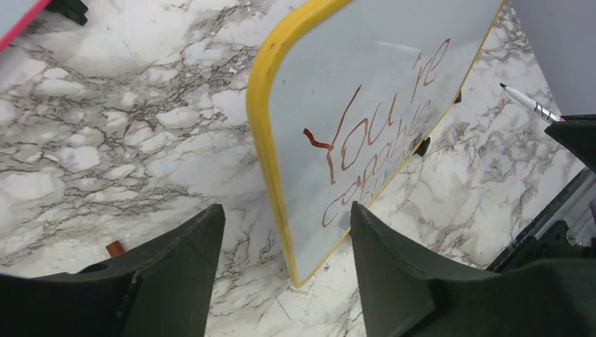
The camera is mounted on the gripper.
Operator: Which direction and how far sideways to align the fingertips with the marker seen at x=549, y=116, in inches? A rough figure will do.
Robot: Right: 11 in
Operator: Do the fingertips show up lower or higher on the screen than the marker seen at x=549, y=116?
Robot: Lower
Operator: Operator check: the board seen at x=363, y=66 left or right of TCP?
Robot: Right
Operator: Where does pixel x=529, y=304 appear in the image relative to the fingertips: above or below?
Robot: Below
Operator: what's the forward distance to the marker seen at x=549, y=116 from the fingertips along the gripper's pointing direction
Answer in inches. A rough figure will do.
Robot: Approximately 7 in
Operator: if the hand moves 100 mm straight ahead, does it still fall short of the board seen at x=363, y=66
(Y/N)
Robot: N
